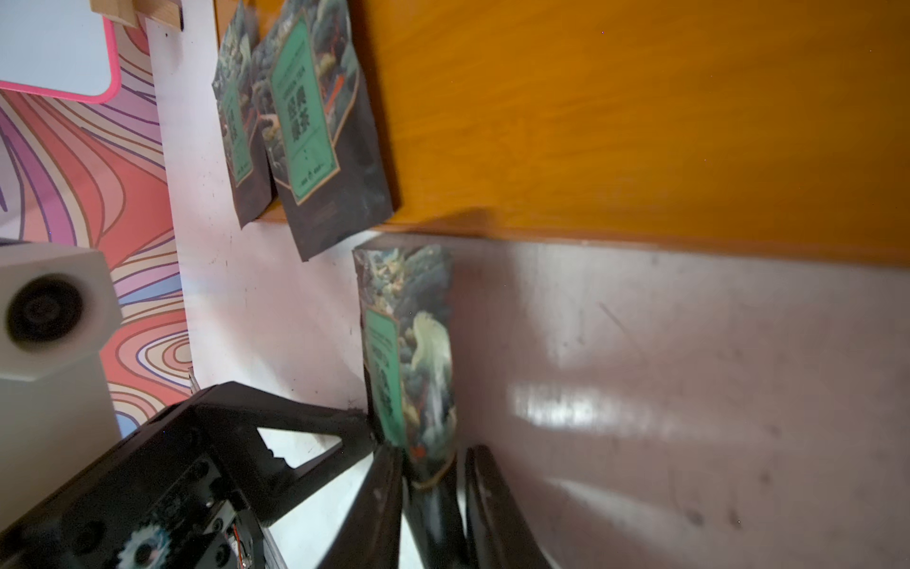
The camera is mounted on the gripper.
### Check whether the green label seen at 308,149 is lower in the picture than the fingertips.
no

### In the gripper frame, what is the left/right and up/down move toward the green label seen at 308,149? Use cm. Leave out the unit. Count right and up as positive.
[-4.9, 7.7]

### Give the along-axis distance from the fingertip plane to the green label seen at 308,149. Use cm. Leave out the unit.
6.2

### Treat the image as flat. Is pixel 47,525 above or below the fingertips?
below

